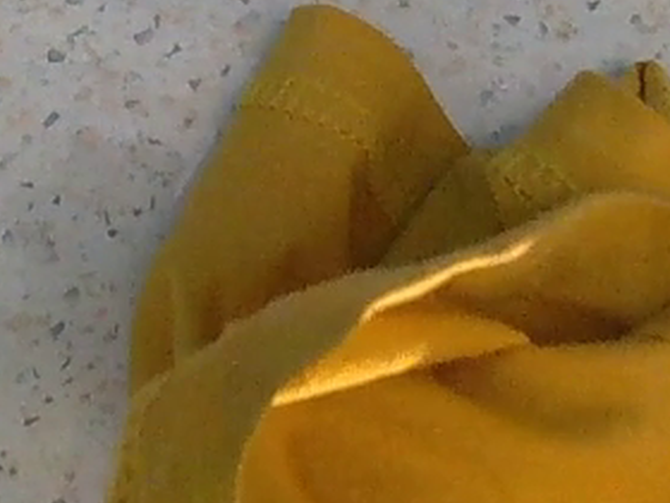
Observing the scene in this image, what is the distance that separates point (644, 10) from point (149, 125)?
99 mm

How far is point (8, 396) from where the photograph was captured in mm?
161

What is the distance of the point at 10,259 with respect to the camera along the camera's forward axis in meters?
0.160

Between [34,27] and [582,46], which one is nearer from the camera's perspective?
[34,27]

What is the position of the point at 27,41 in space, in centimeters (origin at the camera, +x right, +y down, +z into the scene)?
(-5.4, -3.7, 15.9)

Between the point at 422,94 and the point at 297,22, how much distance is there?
0.084 ft

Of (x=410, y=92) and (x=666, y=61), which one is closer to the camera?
(x=410, y=92)

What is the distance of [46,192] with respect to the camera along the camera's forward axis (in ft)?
0.529

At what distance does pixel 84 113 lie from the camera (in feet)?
0.533

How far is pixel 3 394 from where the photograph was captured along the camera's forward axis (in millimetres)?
161

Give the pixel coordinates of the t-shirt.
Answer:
(534, 413)

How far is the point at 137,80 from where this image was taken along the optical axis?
0.165 m

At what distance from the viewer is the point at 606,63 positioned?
187 mm

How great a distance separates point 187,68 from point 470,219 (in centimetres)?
5.7

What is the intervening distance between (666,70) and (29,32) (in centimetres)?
12.0

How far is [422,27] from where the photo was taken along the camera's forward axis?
178 millimetres

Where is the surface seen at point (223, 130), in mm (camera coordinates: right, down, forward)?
(-20, -22, 169)
